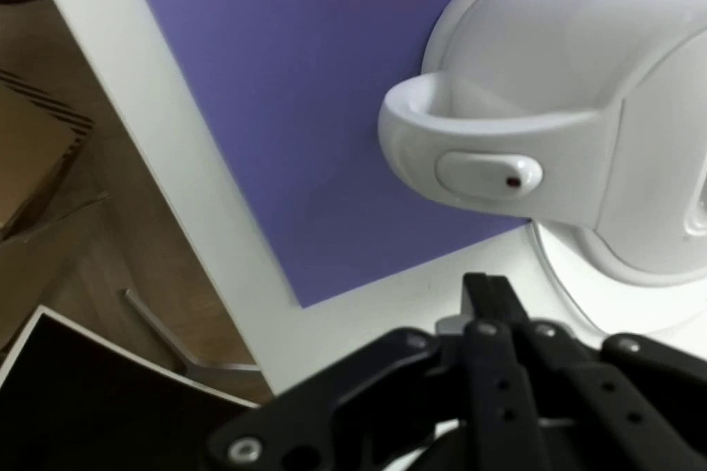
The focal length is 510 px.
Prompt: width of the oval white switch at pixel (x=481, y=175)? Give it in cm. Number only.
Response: 1.8

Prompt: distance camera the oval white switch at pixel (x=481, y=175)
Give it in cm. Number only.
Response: 18.5

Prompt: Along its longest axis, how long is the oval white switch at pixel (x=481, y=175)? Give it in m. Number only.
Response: 0.039

